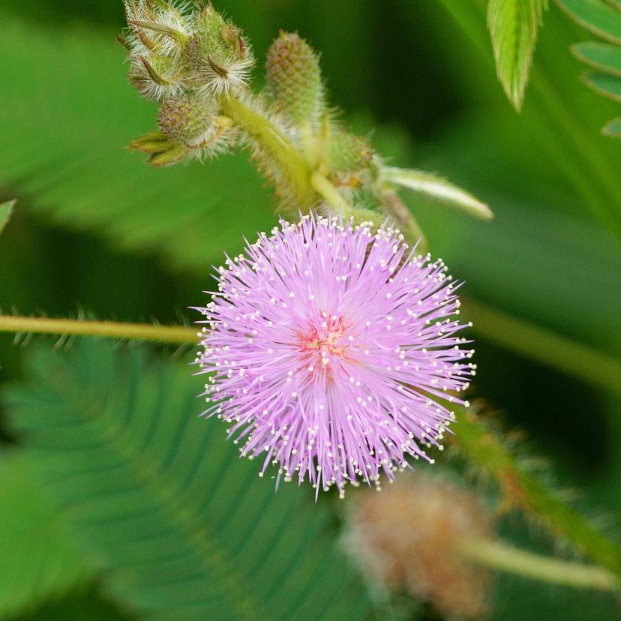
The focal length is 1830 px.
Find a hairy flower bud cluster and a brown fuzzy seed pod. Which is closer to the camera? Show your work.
Hairy flower bud cluster: at (265, 118), depth ≈ 11.9 cm
Brown fuzzy seed pod: at (422, 543), depth ≈ 16.2 cm
Depths: 11.9 < 16.2
Closer: hairy flower bud cluster
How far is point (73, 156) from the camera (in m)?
0.180
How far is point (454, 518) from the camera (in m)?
0.161
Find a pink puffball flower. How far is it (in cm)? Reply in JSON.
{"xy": [331, 351], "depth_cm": 11.3}
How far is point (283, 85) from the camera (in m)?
0.118
